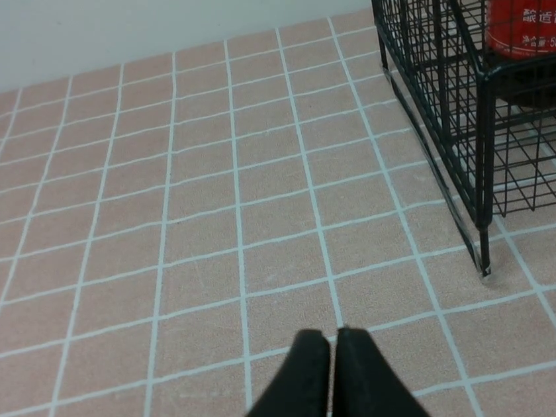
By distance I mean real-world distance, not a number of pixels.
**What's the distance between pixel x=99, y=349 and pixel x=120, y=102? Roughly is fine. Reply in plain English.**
approx 26 centimeters

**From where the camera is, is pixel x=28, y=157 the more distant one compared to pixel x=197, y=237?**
Yes

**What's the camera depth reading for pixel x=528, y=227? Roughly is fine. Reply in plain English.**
Approximately 32 centimeters.

